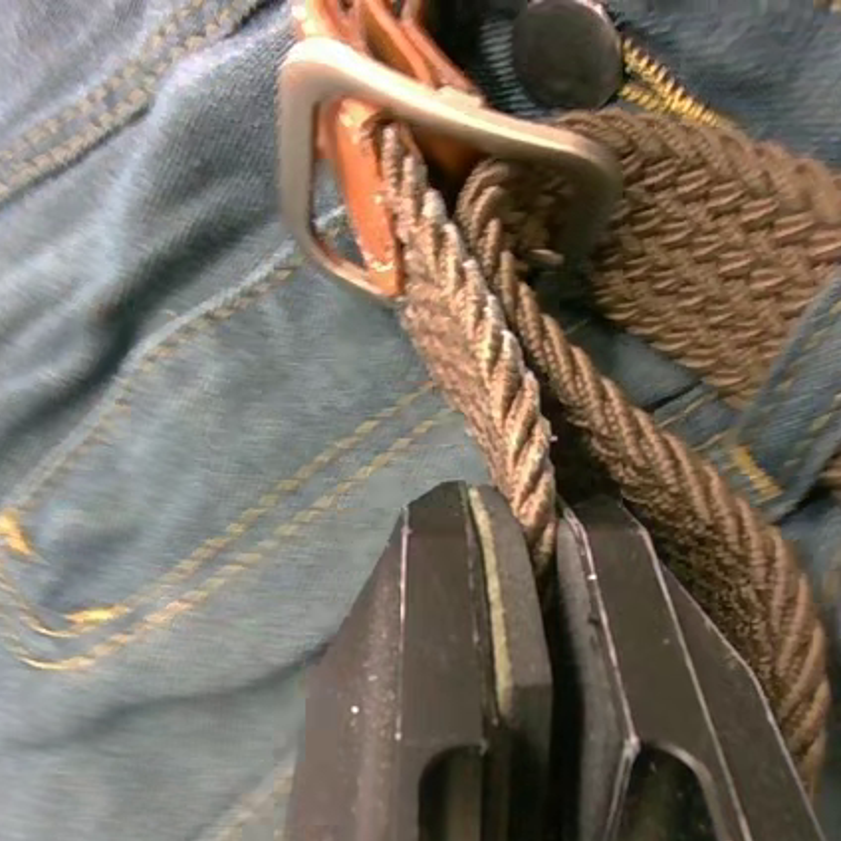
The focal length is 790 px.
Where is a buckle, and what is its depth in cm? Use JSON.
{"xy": [365, 68], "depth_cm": 8.2}
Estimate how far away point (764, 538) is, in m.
0.08
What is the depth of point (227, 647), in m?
0.12
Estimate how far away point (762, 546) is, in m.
0.08
